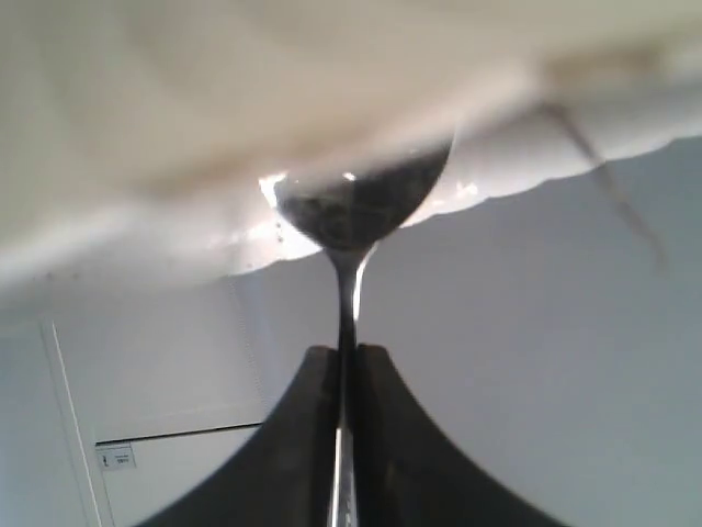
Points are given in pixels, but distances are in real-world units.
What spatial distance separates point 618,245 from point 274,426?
0.703 metres

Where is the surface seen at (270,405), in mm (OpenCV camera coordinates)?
(-161, 334, 1103)

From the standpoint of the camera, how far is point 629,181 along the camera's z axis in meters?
0.672

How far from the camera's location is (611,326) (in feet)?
2.336

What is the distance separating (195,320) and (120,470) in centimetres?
56.2

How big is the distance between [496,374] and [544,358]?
0.077 meters

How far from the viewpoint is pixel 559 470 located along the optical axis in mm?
777

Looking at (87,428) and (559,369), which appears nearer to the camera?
(559,369)

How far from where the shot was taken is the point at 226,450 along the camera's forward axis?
120.5 cm

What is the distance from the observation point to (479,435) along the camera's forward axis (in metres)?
0.835

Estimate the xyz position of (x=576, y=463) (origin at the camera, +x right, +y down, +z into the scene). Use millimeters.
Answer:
(317, 311, 764)

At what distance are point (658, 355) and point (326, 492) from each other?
0.738m

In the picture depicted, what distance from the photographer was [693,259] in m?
0.651

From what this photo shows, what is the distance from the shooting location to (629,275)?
27.17 inches

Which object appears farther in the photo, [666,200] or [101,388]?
[101,388]

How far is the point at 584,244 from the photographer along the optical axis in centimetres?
71.1

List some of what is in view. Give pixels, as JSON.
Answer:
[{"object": "white pot", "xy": [516, 154]}, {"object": "spoon", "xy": [348, 287]}]

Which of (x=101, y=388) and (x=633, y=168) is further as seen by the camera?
(x=101, y=388)
